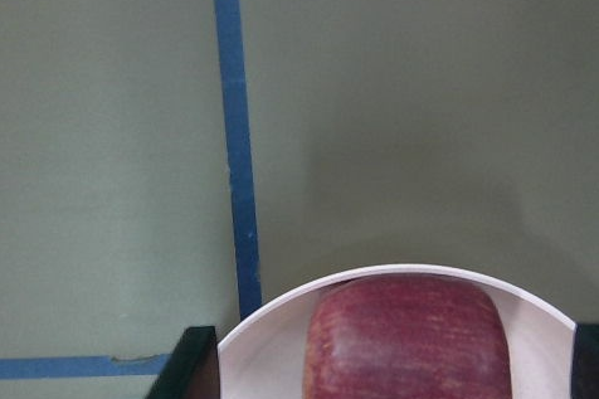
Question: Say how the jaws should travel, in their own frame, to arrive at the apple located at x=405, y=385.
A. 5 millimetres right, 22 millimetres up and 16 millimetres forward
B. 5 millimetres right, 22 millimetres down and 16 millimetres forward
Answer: B. 5 millimetres right, 22 millimetres down and 16 millimetres forward

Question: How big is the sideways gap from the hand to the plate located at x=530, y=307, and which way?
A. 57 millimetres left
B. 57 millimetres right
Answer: B. 57 millimetres right

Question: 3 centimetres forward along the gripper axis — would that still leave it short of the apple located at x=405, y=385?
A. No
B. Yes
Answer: A. No

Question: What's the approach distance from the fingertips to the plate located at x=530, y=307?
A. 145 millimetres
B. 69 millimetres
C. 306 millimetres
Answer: B. 69 millimetres

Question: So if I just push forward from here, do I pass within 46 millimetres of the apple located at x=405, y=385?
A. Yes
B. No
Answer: A. Yes

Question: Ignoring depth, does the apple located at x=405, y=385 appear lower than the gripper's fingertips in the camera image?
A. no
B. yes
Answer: B. yes

